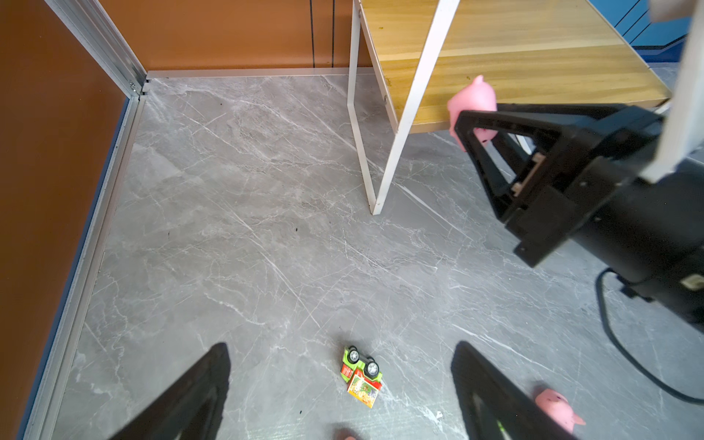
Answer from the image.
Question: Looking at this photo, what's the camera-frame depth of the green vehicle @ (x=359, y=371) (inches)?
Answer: Maybe 10.2 in.

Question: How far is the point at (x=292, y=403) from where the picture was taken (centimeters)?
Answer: 26.8 cm from the camera.

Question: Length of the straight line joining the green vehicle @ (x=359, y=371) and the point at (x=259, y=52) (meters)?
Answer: Roughly 0.516 m.

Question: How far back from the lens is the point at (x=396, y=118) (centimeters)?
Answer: Approximately 21.6 cm.

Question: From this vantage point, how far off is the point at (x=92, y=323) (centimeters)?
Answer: Estimated at 28.8 cm.

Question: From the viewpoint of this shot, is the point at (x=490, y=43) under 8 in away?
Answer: No.

